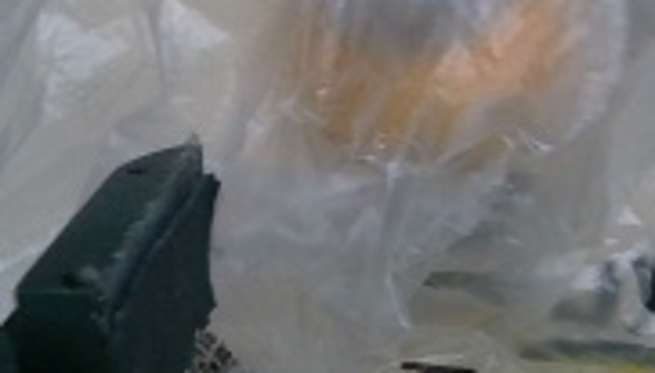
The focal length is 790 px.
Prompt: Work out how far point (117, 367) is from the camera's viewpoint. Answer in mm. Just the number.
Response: 71

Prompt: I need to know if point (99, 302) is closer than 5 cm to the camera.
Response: No

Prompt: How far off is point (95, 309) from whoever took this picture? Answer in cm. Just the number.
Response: 7.0

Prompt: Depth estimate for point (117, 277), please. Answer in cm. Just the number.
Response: 7.3

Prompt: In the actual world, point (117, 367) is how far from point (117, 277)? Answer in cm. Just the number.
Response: 0.8

